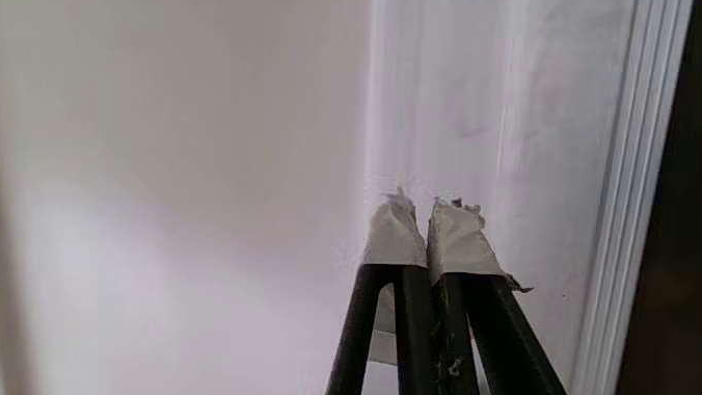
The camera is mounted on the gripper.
Which is further off, the spot at pixel [321, 264] or the spot at pixel [182, 342]? Use a full sentence.
Answer: Looking at the spot at pixel [321, 264] and the spot at pixel [182, 342], the one further back is the spot at pixel [182, 342].
Which of the spot at pixel [268, 277] and the spot at pixel [76, 131] is the camera farther from? Use a full sentence.
Answer: Of the pair the spot at pixel [268, 277] and the spot at pixel [76, 131], the one farther out is the spot at pixel [76, 131].
Camera distance of the spot at pixel [235, 184]? [inches] Use a full sentence.
Answer: The distance between the lens and the spot at pixel [235, 184] is 19.6 inches.
